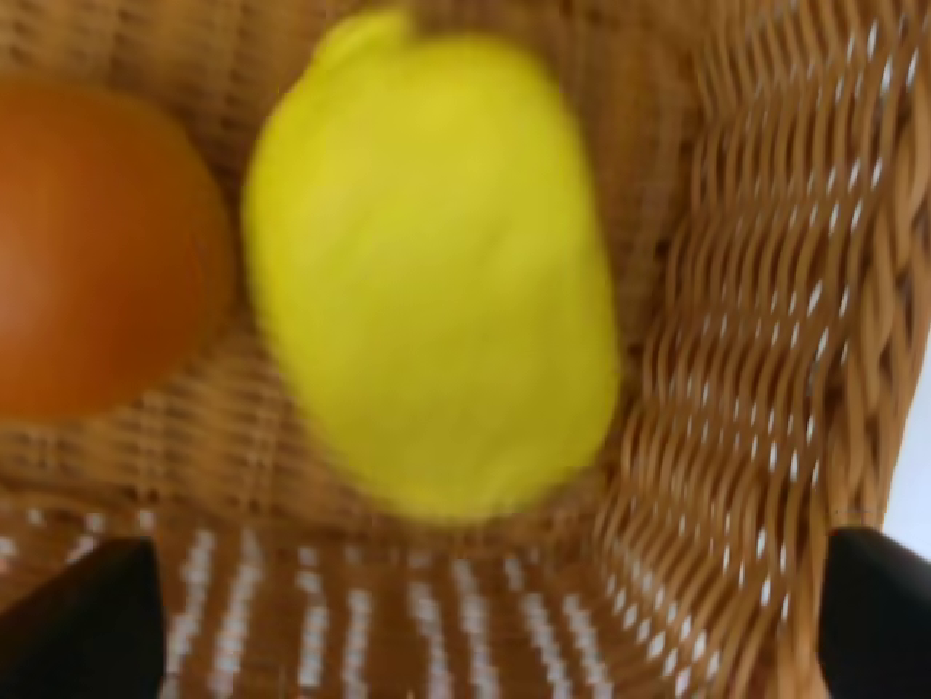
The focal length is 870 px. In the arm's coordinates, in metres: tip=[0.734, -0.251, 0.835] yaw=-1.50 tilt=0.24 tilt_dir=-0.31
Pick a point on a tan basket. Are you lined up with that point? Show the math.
Tan basket: at (758, 131)
Going straight down, the gripper lands at: (443, 413)
Error right in the picture ~ 0.074 m
Error up in the picture ~ 0.067 m
Picture right, in the arm's axes = (cos(yaw), sin(yaw)) = (cos(-1.50), sin(-1.50)) = (0.071, -0.997)
Picture up, in the arm's axes = (-sin(yaw), cos(yaw)) = (0.997, 0.071)
Move = error right * picture right + error up * picture up = 0.074 * (0.071, -0.997) + 0.067 * (0.997, 0.071) = (0.072, -0.069) m
Goal = tip + move = (0.734, -0.251) + (0.072, -0.069) = (0.806, -0.320) m
Distance to move = sqrt(0.072**2 + (-0.069)**2) = 0.100 m
Lined up (within 0.02 m)? 0.100 >= 0.02, so no
